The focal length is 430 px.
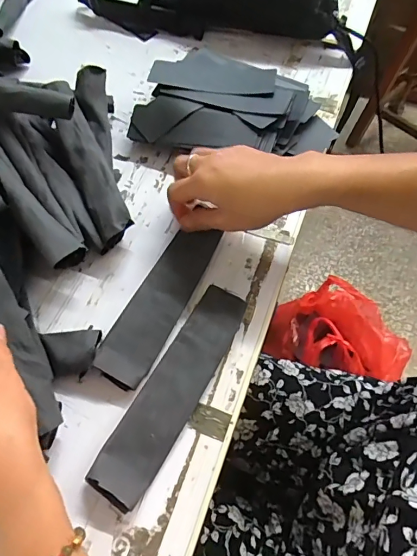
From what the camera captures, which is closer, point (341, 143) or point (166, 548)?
point (166, 548)

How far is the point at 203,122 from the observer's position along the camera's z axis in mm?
471

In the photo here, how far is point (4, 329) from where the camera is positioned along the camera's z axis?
1.077 feet

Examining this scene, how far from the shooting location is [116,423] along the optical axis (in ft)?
1.191

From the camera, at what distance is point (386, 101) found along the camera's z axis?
1462 mm

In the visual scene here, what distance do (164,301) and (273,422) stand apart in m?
0.216

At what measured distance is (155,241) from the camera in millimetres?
438

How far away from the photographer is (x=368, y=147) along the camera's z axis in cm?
153.2

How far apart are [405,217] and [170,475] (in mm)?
299

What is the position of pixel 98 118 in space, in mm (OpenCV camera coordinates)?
(-119, -173, 451)

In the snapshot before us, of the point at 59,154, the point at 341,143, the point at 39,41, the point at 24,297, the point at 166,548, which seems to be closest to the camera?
the point at 166,548

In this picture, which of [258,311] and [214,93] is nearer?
[258,311]

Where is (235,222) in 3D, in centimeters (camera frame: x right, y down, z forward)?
(2.5, -5.0, 37.9)

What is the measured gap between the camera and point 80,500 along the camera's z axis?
1.114 ft

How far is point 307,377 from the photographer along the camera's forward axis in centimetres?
53.9

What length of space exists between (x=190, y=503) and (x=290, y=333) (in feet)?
2.224

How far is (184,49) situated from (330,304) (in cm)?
61.6

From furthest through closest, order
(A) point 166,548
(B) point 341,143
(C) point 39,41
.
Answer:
(B) point 341,143 → (C) point 39,41 → (A) point 166,548

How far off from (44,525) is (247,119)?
1.307 feet

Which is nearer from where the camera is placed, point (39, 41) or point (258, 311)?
point (258, 311)

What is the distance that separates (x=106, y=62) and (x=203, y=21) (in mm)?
152

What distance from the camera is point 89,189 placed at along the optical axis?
0.416m

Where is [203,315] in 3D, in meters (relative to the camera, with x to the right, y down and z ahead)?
(-0.005, 0.033, 0.392)
